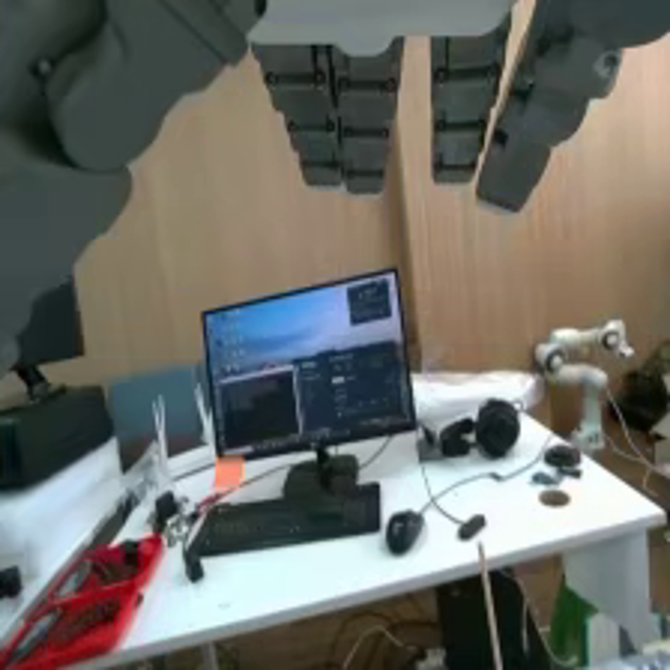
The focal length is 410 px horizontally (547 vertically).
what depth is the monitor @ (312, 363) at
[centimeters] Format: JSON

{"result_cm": 110.0}

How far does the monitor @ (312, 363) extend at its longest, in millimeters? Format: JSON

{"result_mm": 534}

